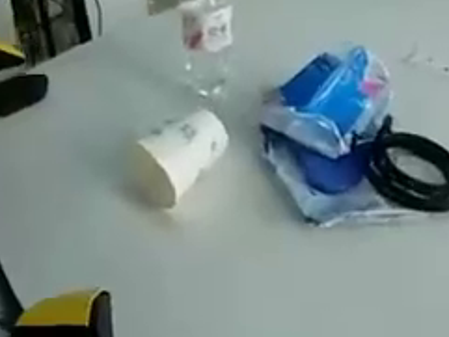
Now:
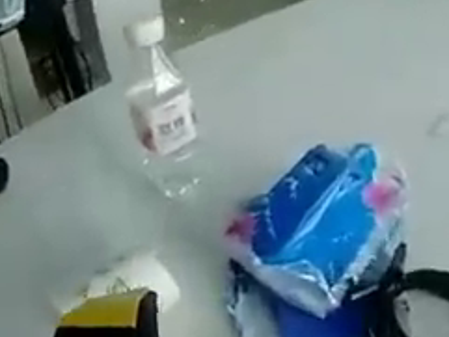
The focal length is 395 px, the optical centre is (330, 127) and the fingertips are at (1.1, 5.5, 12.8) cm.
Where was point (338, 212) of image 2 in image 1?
[341, 91]
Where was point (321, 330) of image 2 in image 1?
[334, 168]
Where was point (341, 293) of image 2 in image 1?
[349, 140]
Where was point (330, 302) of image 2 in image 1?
[341, 147]
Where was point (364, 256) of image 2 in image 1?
[364, 117]
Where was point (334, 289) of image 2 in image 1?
[344, 137]
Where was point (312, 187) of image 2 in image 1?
[320, 77]
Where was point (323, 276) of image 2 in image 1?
[335, 126]
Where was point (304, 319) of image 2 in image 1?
[321, 161]
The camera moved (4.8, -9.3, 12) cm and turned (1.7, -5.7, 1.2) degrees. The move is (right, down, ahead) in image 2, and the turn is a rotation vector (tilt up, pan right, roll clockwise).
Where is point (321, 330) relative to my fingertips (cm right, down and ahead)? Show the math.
In image 1: (334, 168)
Lens distortion: too large to triangulate
Depth ~ 24.7 cm
Right of the camera ~ -0.6 cm
Down from the camera ~ 14.1 cm
Offset = (right, down, depth) - fingertips = (-0.6, 14.1, 24.7) - (1.1, 5.5, 12.8) = (-1.7, 8.6, 11.9) cm
Between the fingers? no
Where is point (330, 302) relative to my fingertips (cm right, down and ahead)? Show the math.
In image 1: (341, 147)
Lens distortion: too large to triangulate
Depth ~ 25.5 cm
Right of the camera ~ 0.0 cm
Down from the camera ~ 12.2 cm
Offset = (right, down, depth) - fingertips = (0.0, 12.2, 25.5) - (1.1, 5.5, 12.8) = (-1.1, 6.7, 12.7) cm
Between the fingers? no
